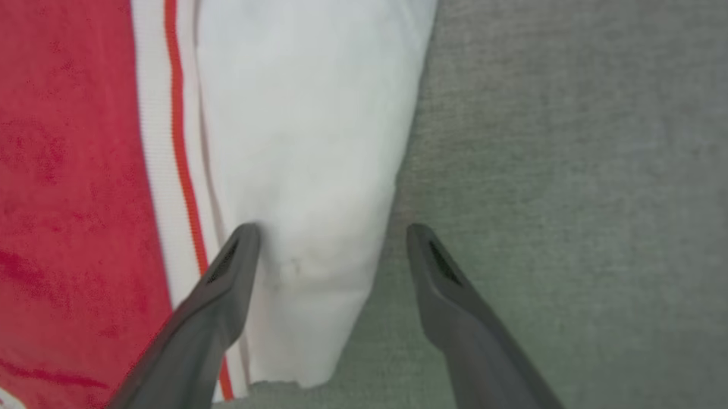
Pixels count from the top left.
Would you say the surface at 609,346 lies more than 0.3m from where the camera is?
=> no
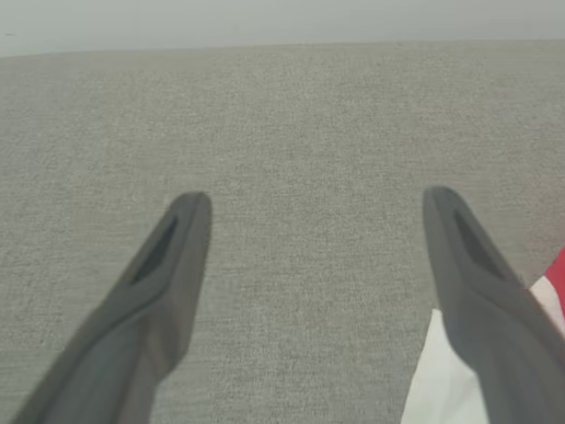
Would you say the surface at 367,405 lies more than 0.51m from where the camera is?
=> no
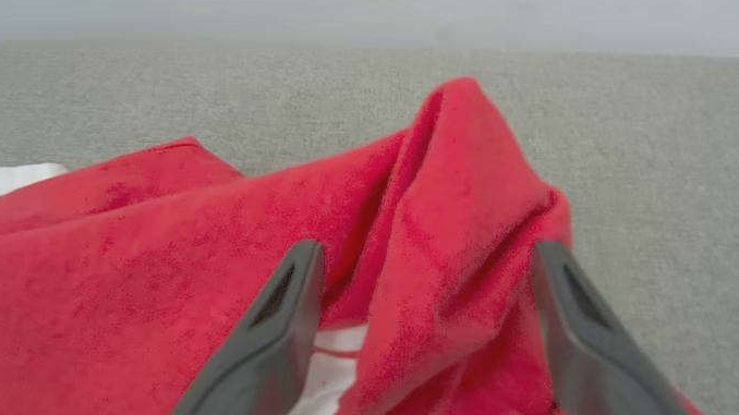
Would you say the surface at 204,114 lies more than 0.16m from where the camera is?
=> yes
